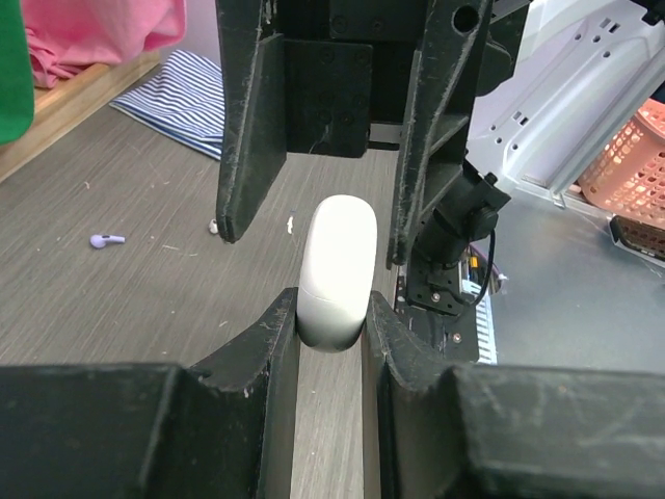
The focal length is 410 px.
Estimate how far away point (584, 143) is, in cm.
72.2
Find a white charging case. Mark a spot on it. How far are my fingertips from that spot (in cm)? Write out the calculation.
Where the fingertips would meet: pixel (326, 297), depth: about 14.9 cm
White charging case: pixel (336, 271), depth: about 10.9 cm
Ahead = object depth - fingertip depth = 10.9 - 14.9 = -4.0 cm
Right of the fingertips: about 0.3 cm
Down from the fingertips: about -1.1 cm
Total distance = sqrt(ahead^2 + right^2 + down^2) = sqrt((-4.0)^2 + 0.3^2 + (-1.1)^2) = 4.2 cm
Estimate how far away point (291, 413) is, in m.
0.120
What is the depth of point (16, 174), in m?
0.463
